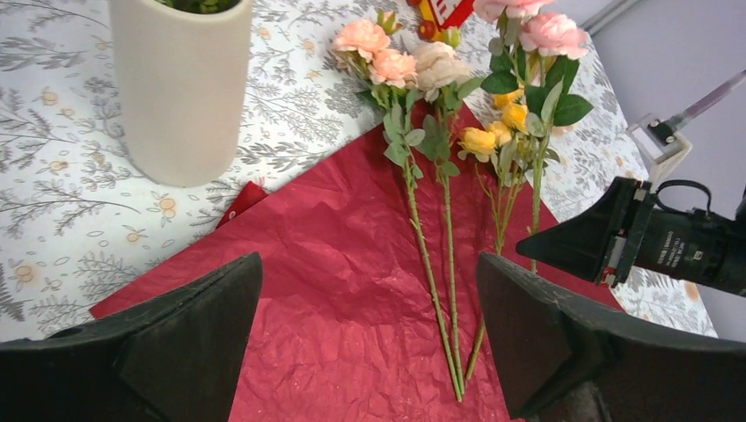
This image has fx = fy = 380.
Q1. If you number the objects in this photo along a horizontal line so that the big yellow rose located at [478, 142] gets a smaller number than the smooth cream tapered vase, do you start counting from the right or left?
A1. right

Q2. If a sensor reports each object's distance from the lens in meters, which reading would be lower, the big yellow rose located at [478, 142] or the smooth cream tapered vase?
A2. the smooth cream tapered vase

Q3. Which vertical edge of the frame is not the closest one to the smooth cream tapered vase, left or right?
A3. right

Q4. To focus on the big yellow rose located at [478, 142] instead of the smooth cream tapered vase, should a photographer set the lens nearer or farther?
A4. farther

Q5. Would a small rightward shift of the gripper, as seen by the wrist camera, take it away from or toward the big yellow rose located at [478, 142]?
A5. toward

